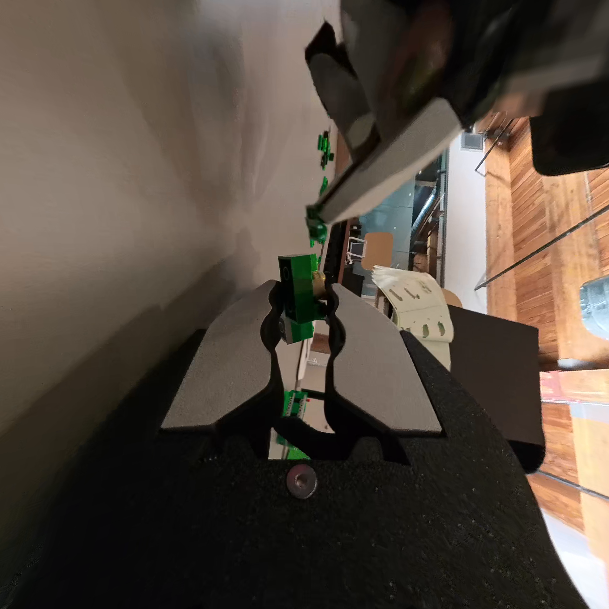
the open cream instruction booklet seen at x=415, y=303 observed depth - 560 millimeters
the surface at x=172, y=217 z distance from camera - 79 millimeters
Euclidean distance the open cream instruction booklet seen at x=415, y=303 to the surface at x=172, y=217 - 559 millimeters
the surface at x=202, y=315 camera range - 107 millimeters
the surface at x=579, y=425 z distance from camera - 2416 millimeters
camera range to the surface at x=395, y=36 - 84 millimeters
